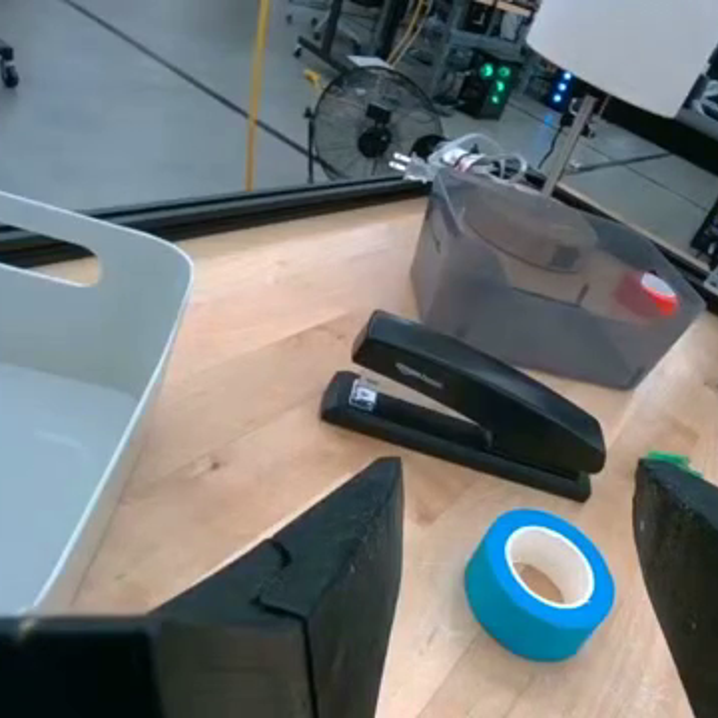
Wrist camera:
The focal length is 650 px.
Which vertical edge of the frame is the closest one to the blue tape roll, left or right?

right

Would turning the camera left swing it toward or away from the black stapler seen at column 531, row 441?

away from

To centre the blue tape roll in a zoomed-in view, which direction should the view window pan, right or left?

right

